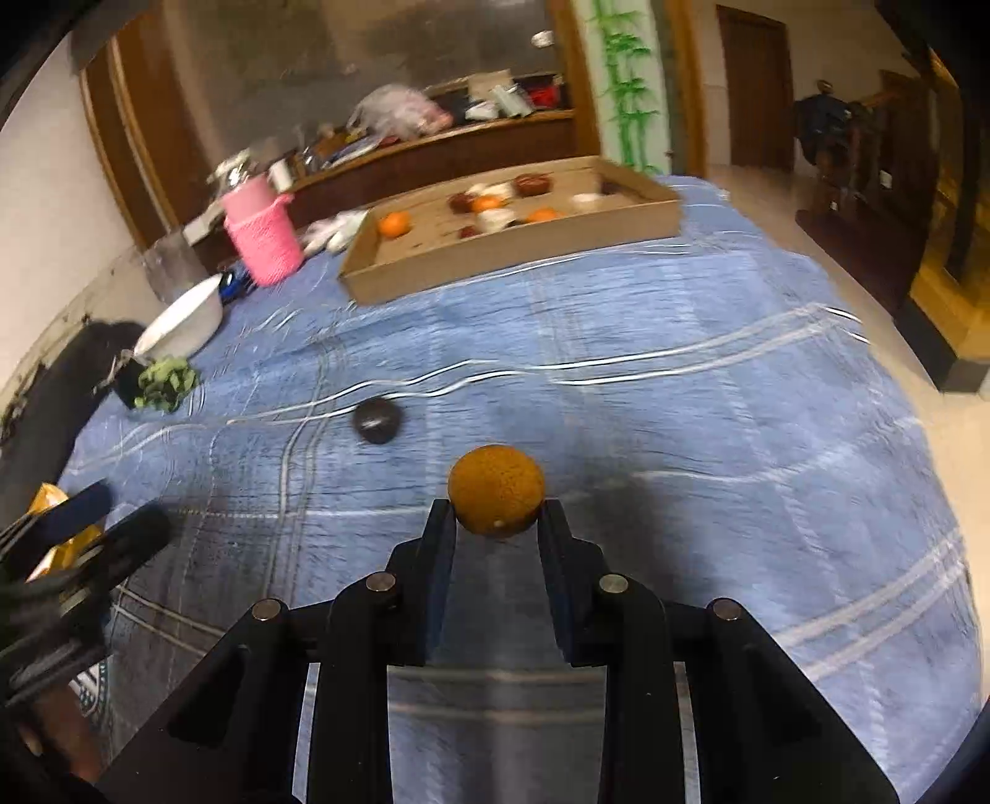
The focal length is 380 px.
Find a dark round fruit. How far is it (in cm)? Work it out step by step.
Pixel: (376, 421)
Opposite edges: (362, 439), (391, 400)
Span in pixels = sqrt((391 - 362)**2 + (439 - 400)**2) = 49 px
Real span ~ 2.5 cm
Distance = focal length * real span / span in pixels = 380 * 2.5 / 49 = 19.4 cm
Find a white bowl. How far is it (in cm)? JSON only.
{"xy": [183, 322], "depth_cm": 31.6}
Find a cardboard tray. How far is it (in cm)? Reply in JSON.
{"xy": [514, 254], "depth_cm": 27.9}
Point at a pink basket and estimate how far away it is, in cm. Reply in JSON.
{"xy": [260, 239], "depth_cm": 37.8}
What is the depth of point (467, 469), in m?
0.118
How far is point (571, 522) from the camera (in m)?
0.140
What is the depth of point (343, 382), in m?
0.233
